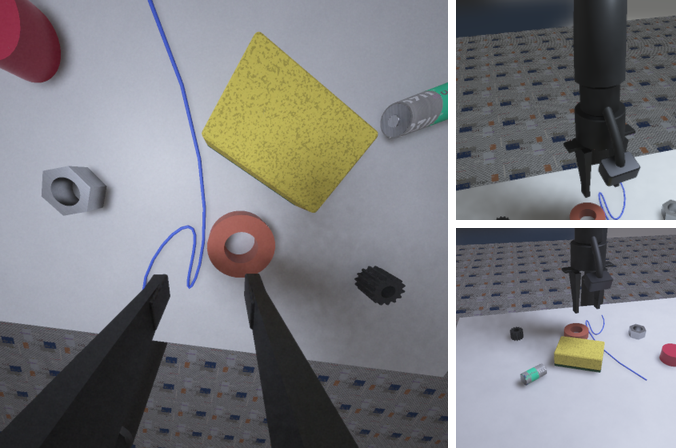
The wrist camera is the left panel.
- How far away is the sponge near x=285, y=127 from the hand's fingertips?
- about 11.7 centimeters
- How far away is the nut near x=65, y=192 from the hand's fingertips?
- about 15.8 centimeters
